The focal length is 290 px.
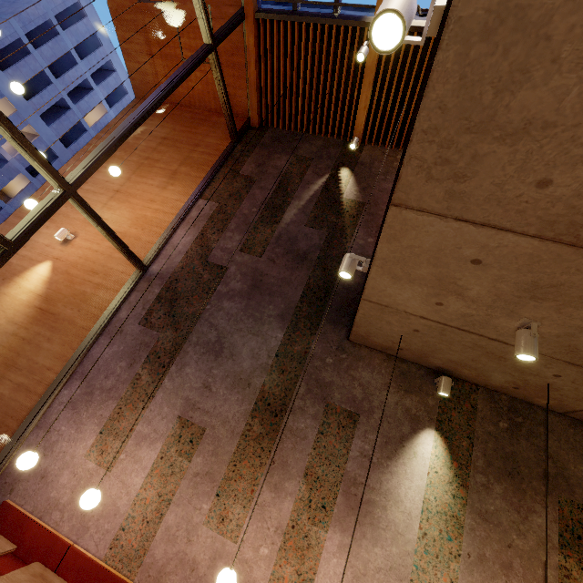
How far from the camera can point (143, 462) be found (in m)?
4.11

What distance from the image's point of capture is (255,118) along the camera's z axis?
24.4 feet

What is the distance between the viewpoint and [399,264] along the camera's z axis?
2.60 m

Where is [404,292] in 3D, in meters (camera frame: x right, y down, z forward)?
(1.15, 0.01, 2.95)

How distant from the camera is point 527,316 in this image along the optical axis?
8.33ft

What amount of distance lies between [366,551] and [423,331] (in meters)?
2.73

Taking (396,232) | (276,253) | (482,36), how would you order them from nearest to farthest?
(482,36) < (396,232) < (276,253)

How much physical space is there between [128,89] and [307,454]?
124ft

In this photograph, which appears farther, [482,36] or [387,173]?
[387,173]

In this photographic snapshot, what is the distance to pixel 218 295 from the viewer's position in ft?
17.4

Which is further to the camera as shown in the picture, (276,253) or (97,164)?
(276,253)

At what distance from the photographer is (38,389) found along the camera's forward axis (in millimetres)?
4715

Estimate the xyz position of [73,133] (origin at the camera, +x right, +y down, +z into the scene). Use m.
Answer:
(-21.04, -15.24, 28.11)

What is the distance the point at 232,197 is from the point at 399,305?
4650 mm

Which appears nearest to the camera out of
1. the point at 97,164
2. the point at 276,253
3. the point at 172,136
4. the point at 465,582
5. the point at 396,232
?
the point at 396,232

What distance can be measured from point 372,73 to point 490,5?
5.93 m

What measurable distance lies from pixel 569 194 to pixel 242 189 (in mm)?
5857

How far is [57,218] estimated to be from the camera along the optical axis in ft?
21.4

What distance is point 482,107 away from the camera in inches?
54.4

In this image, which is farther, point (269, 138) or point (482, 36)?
point (269, 138)

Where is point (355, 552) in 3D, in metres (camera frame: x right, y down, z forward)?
(0.77, 3.13, 3.49)

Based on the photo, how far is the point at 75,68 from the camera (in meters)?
24.4

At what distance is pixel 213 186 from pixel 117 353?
403cm
